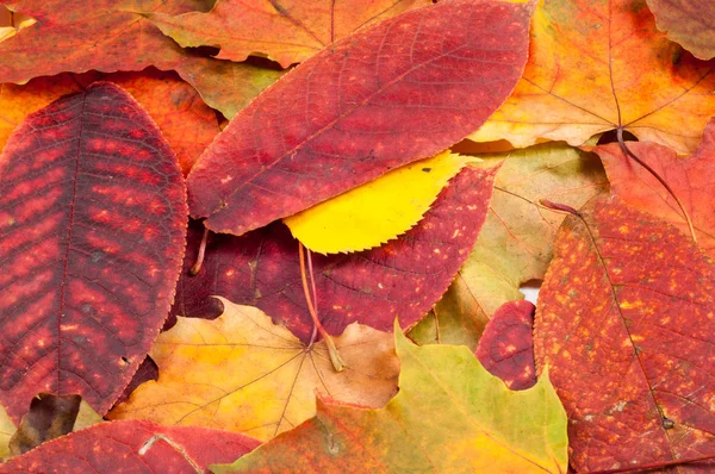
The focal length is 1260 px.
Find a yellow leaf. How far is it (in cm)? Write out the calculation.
Pixel: (256, 374)
Endpoints: (109, 415), (397, 365)
Size in the image = sqrt((397 - 109)^2 + (415 - 365)^2) = 292 px
Physical size: about 7.1 cm
Distance = focal length * physical size / size in the image = 1260 * 7.1 / 292 = 30.6 cm
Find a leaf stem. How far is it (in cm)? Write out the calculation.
Pixel: (315, 317)
Endpoints: (298, 242), (339, 370)
Size in the image = sqrt((339 - 298)^2 + (370 - 242)^2) = 134 px
Physical size: about 3.3 cm
Distance = focal length * physical size / size in the image = 1260 * 3.3 / 134 = 31.0 cm
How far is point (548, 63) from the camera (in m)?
0.34
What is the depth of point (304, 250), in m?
0.33
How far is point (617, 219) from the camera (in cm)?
31.6
